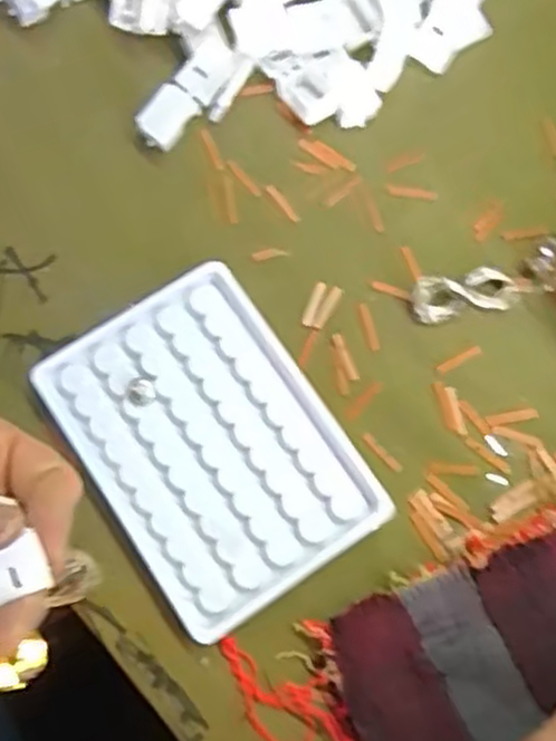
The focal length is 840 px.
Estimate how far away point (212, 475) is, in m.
0.338
